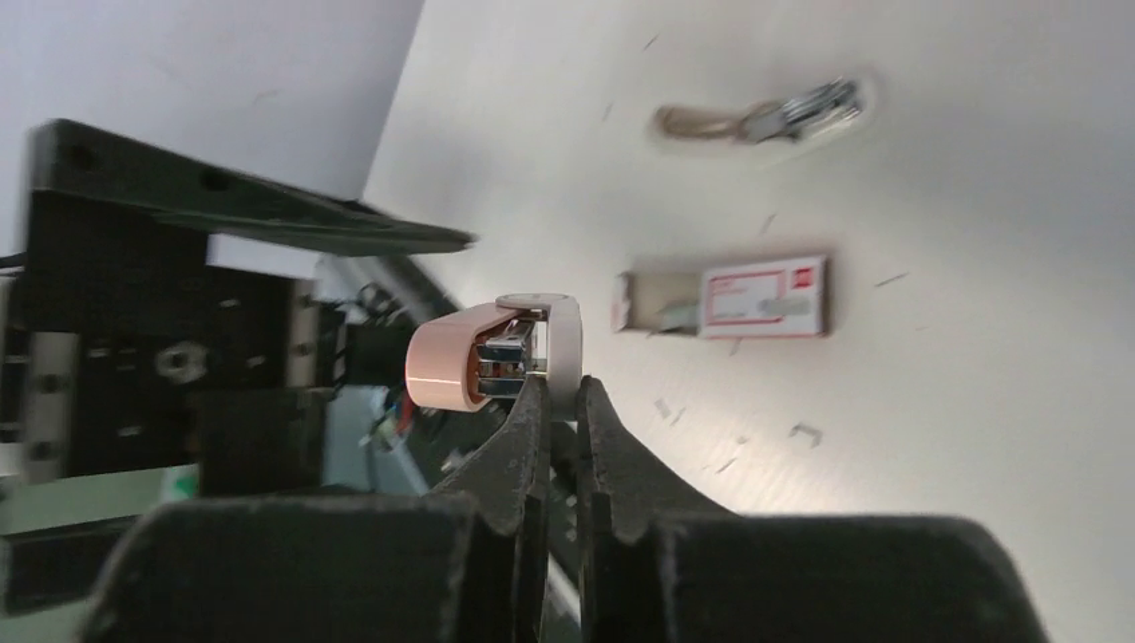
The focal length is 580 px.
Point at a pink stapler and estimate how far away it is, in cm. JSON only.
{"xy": [474, 354], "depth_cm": 14.1}
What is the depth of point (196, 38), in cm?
60.3
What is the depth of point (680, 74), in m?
0.37
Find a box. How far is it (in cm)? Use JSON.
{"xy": [754, 300], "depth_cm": 29.4}
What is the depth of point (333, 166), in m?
0.74
